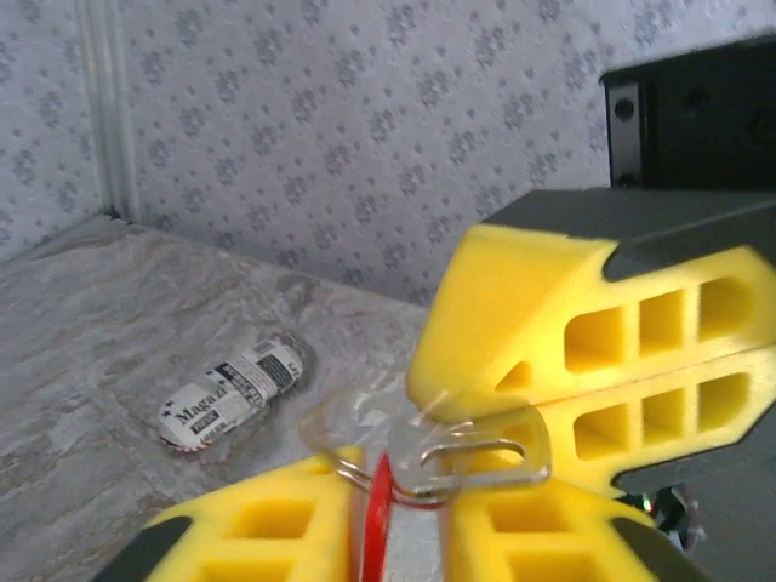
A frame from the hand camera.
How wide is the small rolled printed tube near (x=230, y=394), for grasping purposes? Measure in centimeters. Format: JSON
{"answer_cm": 6.3}
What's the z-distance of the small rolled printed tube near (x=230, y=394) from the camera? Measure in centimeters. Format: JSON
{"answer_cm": 46.6}
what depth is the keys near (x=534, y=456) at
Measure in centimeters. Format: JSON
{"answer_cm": 7.3}
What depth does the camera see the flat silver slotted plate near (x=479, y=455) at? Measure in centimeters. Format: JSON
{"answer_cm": 7.6}
